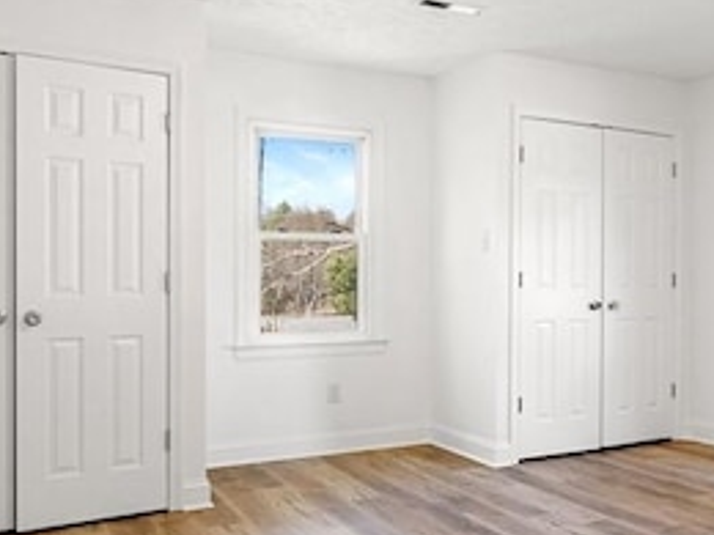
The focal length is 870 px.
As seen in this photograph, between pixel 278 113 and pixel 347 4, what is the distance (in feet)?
4.26

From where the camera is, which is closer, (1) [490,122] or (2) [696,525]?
(2) [696,525]

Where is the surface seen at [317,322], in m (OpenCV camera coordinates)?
(-0.23, 0.37, 5.88)

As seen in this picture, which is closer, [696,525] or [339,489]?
[696,525]

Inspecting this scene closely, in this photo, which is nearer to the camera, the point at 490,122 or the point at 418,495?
the point at 418,495

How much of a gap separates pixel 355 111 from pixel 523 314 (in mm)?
1771

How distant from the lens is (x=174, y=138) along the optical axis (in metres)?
4.60

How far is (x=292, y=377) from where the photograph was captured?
5753 mm

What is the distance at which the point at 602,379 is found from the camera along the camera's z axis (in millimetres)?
5680

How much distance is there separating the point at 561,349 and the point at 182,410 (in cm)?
240

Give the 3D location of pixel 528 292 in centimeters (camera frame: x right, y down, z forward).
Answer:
(111, 16, 546)

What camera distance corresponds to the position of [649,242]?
587cm

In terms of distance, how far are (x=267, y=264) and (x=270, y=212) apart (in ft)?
1.10

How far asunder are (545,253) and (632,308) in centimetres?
84

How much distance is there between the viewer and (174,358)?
15.0ft

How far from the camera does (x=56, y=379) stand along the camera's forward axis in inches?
172

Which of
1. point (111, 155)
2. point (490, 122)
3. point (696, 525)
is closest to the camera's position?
point (696, 525)

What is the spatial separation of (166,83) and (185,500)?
208cm

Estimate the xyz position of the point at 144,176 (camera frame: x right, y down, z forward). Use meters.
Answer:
(-1.00, -0.44, 4.56)

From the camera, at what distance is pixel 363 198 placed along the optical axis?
5999 mm

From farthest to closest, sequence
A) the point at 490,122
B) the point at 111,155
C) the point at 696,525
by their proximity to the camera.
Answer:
the point at 490,122
the point at 111,155
the point at 696,525

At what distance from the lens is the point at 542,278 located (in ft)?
18.0

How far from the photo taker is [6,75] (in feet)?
14.2
